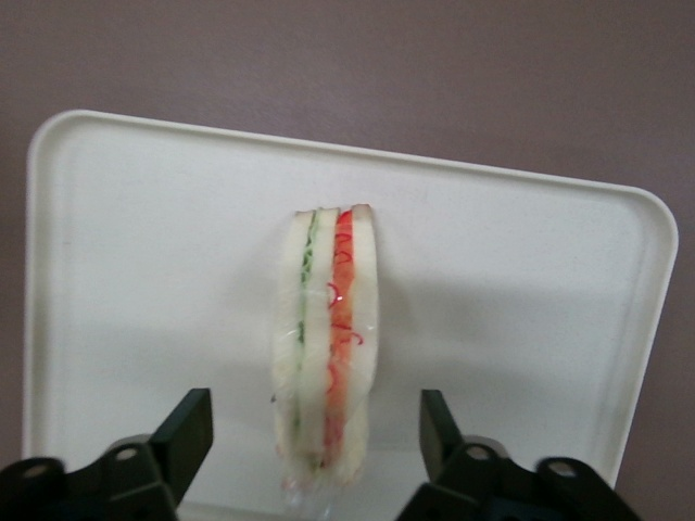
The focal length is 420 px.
Pixel [254, 288] has a depth from the camera of 0.262 metres.
The range from the camera to pixel [675, 405] is 0.263 metres.
Pixel [621, 62] appears at a camera distance of 0.235 metres.
The camera's distance to pixel [512, 481] comes out to 0.103 metres.
Pixel [19, 448] sits 0.287 metres from the camera.
Pixel [667, 177] lies at roughly 0.243 metres from the camera.
The photo places pixel [397, 448] at a depth of 0.275 metres.
